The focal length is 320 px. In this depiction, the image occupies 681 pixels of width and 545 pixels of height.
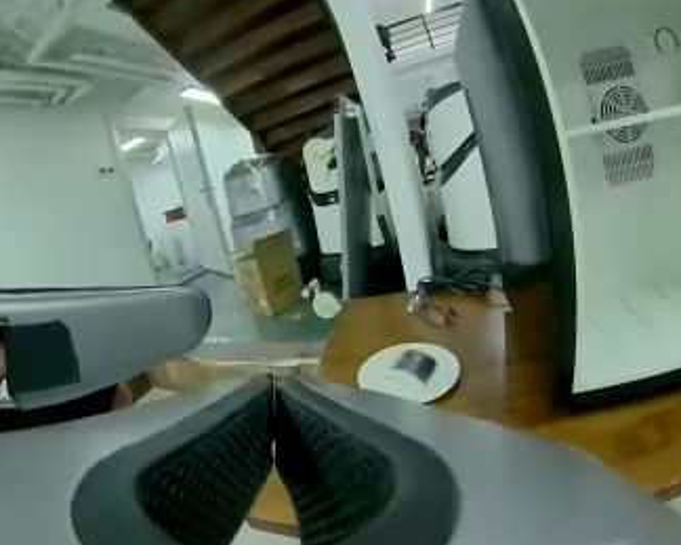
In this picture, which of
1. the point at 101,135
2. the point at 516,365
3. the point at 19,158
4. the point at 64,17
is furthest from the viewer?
the point at 101,135

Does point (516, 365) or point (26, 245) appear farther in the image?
point (26, 245)

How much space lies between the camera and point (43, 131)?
210.5cm

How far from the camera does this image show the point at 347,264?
1.542 meters

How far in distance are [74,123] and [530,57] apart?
4.005 m

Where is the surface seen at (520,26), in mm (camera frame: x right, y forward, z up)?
(189, 245, 227)

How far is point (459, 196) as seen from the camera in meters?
1.685

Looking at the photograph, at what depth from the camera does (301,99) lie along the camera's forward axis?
3075 millimetres

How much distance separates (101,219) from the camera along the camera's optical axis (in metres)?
2.833

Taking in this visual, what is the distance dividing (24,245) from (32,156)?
0.905 metres

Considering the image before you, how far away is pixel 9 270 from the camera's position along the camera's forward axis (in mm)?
1909

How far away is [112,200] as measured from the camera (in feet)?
9.686

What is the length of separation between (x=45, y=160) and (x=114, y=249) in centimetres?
124.2

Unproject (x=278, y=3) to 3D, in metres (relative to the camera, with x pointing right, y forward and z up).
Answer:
(-0.407, 1.973, 2.156)

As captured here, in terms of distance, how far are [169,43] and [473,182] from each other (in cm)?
272.6

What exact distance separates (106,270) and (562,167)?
12.463 feet

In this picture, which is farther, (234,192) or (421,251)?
(234,192)

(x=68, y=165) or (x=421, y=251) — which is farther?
(x=68, y=165)

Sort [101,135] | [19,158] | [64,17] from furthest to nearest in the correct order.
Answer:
1. [101,135]
2. [19,158]
3. [64,17]

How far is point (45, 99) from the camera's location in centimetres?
200.2

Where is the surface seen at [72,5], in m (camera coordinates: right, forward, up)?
(-1.788, 1.211, 1.836)

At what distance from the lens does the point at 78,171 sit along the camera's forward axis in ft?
8.320

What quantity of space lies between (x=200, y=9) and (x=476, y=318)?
113.66 inches
